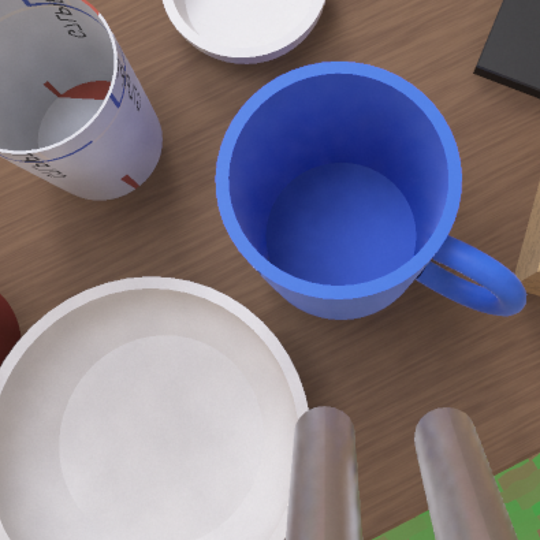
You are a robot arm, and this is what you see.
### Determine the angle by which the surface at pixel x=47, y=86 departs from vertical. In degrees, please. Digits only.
3

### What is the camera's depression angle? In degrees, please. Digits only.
79

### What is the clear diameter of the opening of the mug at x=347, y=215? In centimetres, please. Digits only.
7.2

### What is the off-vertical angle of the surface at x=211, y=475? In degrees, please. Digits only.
90

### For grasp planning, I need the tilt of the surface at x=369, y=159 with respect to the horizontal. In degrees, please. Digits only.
88

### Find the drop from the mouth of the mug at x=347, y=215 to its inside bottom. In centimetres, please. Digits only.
9.6

